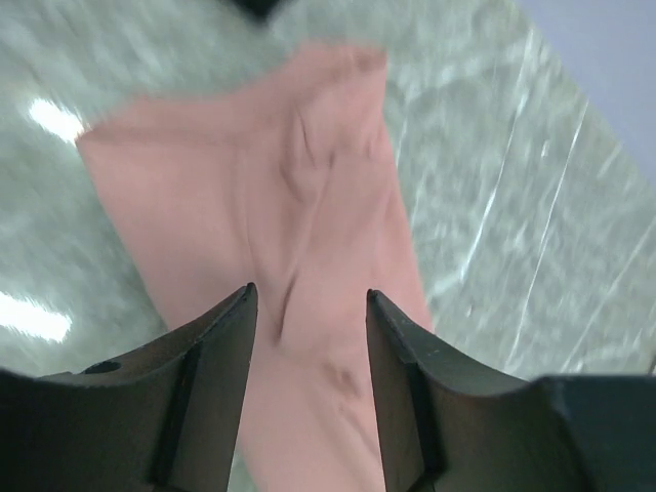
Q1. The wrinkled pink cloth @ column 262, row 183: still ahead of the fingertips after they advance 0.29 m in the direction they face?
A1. No

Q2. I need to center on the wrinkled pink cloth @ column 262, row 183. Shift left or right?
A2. left

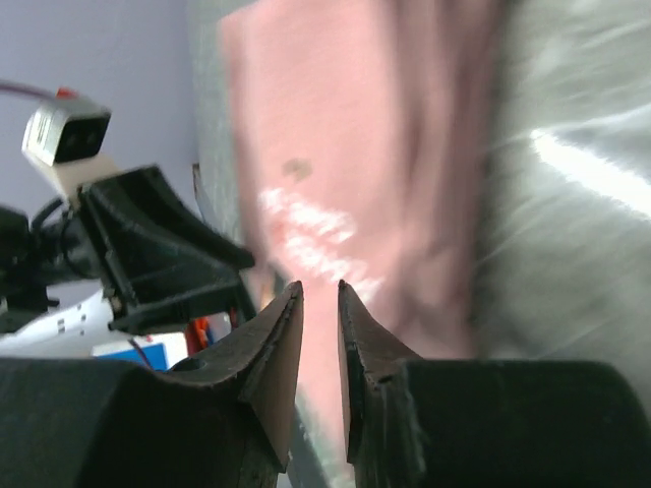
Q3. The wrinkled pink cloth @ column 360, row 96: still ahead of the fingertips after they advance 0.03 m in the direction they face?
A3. Yes

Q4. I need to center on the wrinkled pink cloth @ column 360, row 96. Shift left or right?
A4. right

